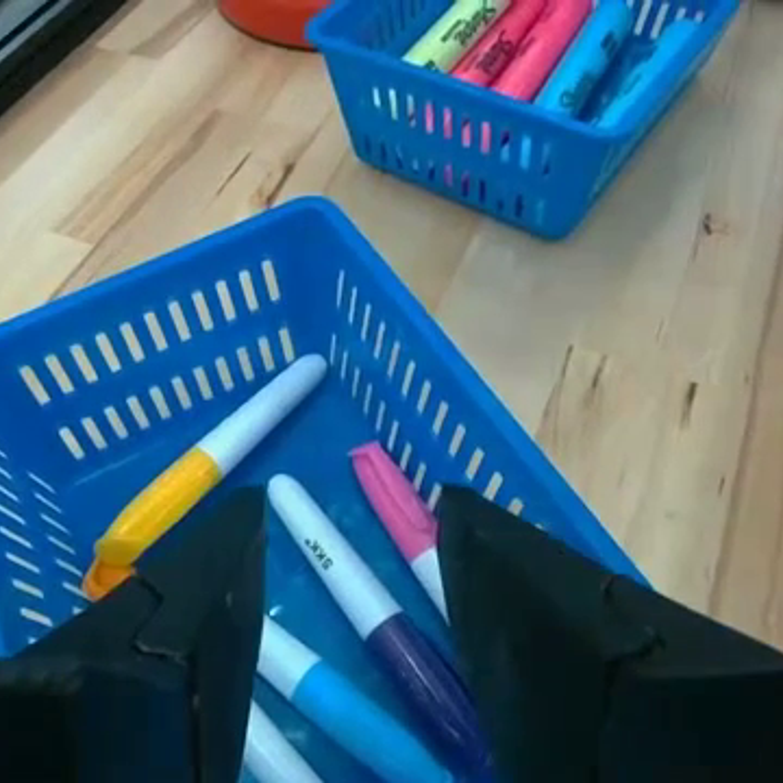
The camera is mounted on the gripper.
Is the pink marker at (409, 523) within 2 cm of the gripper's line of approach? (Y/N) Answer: N
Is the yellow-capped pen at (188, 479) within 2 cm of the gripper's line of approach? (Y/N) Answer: N
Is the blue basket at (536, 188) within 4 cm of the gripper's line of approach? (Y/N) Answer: N
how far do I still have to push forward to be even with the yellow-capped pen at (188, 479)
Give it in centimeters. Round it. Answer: About 7 cm
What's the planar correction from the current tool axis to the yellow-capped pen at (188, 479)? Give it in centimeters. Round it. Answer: Left by 4 cm / down by 3 cm
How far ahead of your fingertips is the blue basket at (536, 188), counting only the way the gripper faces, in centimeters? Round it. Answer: About 14 cm
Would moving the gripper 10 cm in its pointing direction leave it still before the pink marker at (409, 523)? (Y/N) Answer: N
